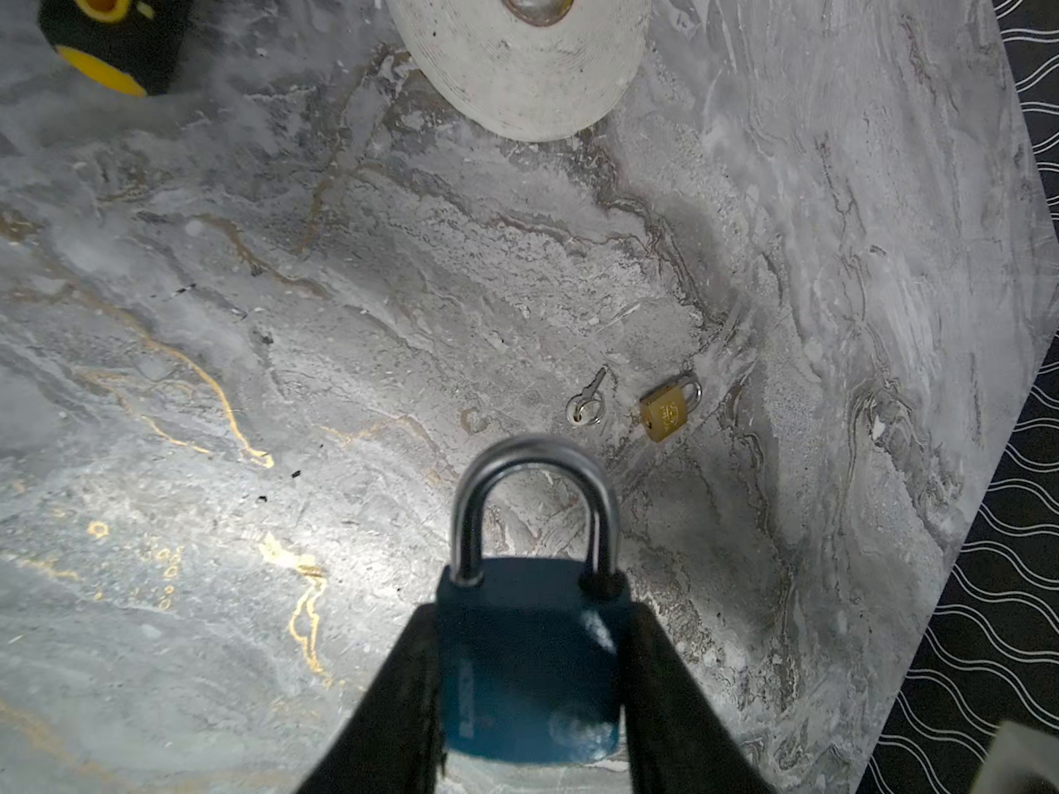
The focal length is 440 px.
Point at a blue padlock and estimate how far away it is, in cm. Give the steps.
Location: (530, 616)
Endpoints: (436, 599), (630, 599)
Size in the image = 630 - 436 = 194 px
True size ≈ 3.5 cm
Distance from the camera = focal length × true size / size in the image = 440 × 3.5 / 194 = 7.9 cm
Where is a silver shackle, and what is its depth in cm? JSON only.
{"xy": [521, 453], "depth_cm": 7.9}
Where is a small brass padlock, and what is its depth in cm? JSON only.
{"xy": [667, 406], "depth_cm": 25.1}
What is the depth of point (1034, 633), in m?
0.488
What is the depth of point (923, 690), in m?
0.533
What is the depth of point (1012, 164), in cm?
41.9
